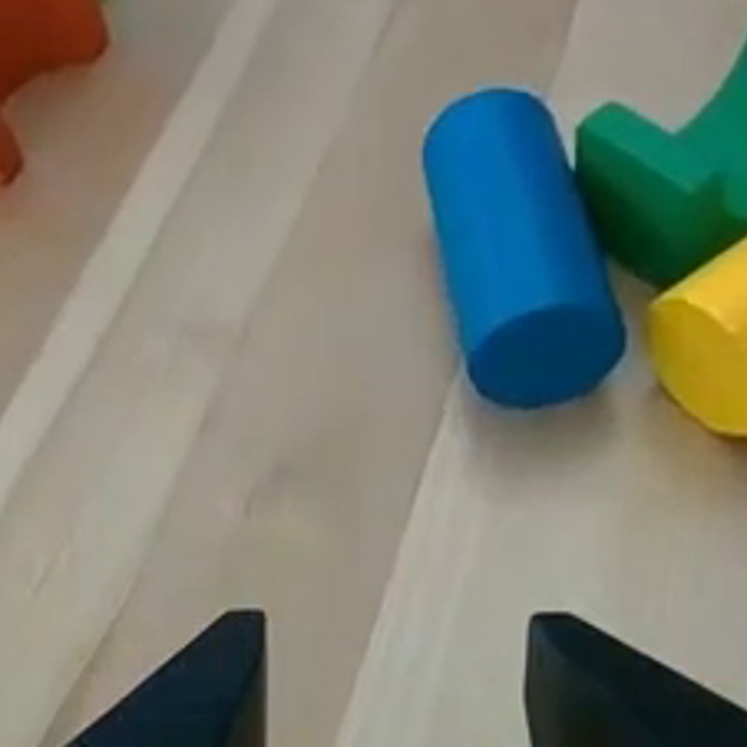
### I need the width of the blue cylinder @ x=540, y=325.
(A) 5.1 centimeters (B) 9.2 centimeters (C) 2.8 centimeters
(C)

